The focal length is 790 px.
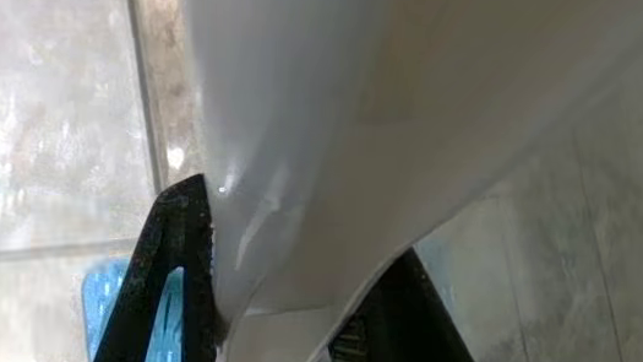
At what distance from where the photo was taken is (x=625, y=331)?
2.313 ft

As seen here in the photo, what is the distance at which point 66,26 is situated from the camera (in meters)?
0.661

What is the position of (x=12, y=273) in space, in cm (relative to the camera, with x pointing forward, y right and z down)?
(58.8, -24.3, 7.1)

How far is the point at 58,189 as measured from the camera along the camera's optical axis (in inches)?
24.32

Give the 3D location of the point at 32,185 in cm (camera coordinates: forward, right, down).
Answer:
(61.2, -23.4, 0.3)

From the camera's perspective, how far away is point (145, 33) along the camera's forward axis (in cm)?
63.4

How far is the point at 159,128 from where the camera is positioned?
0.621m

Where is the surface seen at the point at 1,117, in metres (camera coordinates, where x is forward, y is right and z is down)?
(0.621, -0.262, -0.054)

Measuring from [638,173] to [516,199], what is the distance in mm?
121

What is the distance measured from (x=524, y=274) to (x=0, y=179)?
44.4cm

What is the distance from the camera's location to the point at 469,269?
686mm

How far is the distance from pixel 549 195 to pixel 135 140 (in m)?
0.362

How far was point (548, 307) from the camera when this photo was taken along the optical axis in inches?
27.30

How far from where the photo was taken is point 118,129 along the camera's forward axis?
0.647m

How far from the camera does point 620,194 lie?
746 millimetres
